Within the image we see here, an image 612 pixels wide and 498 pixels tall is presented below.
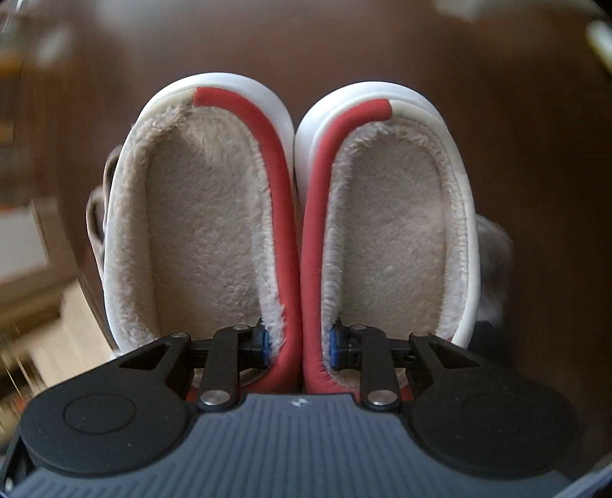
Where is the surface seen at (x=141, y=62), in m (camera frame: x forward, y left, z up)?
(0.431, 0.334, 0.399)

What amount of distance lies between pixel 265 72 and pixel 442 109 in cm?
27.2

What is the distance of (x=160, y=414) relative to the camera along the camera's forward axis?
4.8 cm

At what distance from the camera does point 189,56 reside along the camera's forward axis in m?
0.406

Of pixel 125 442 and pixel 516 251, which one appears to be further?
pixel 516 251

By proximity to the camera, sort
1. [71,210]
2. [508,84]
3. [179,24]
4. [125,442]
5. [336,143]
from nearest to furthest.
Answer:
1. [125,442]
2. [336,143]
3. [508,84]
4. [179,24]
5. [71,210]

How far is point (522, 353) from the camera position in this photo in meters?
0.358

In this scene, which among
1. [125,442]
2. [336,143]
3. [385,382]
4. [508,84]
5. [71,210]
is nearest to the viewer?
[125,442]

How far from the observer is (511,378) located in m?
0.054

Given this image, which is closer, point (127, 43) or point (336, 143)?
point (336, 143)

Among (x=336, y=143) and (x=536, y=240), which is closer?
(x=336, y=143)

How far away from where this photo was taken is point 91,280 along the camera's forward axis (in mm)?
582

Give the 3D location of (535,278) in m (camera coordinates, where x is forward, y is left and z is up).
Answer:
(0.332, -0.368, -0.041)

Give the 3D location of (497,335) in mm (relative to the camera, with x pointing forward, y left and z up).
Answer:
(367, -320, -135)

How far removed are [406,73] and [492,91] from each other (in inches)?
5.27

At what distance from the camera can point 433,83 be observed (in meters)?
0.319

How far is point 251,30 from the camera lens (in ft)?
1.209

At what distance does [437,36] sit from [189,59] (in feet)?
1.391

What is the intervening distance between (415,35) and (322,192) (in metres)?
0.391

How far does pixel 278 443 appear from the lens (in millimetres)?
44

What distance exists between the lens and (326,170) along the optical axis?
110 mm

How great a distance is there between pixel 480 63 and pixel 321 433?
0.478 meters

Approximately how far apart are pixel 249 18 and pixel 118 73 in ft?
1.104
